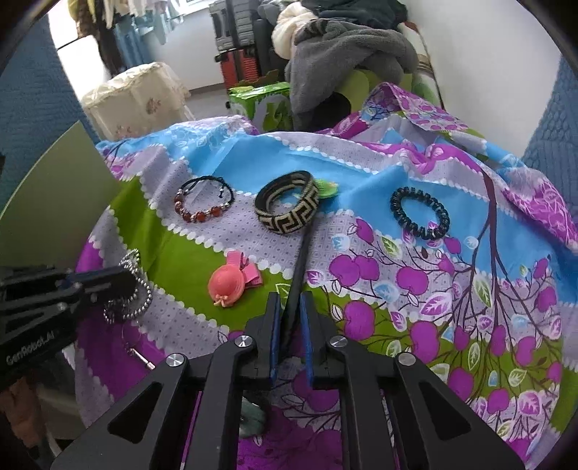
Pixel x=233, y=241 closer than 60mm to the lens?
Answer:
no
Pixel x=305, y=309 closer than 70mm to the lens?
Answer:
no
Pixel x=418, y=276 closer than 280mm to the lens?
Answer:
yes
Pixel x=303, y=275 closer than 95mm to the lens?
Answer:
no
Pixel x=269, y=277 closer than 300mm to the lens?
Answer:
yes
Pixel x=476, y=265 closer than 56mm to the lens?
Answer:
no
